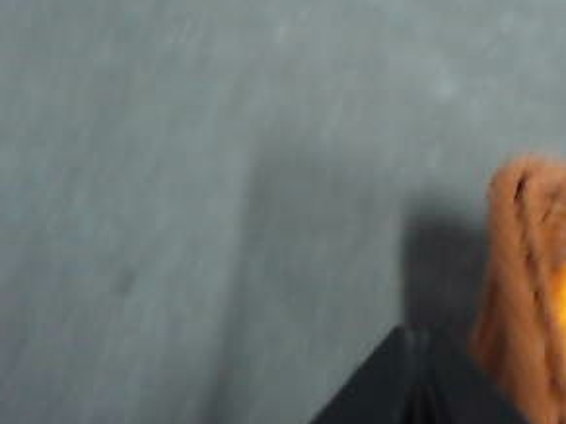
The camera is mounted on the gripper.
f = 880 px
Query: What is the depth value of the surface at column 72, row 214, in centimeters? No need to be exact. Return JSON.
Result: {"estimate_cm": 28}
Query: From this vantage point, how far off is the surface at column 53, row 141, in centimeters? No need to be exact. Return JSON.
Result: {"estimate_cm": 30}
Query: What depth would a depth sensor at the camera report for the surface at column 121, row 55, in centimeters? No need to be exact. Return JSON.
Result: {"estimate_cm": 34}
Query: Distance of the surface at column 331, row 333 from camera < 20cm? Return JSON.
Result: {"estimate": false}
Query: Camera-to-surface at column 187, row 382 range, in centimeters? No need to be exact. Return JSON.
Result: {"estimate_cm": 26}
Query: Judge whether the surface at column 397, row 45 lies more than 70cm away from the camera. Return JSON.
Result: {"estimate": false}
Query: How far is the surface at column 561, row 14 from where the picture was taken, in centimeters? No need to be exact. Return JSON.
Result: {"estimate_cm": 61}
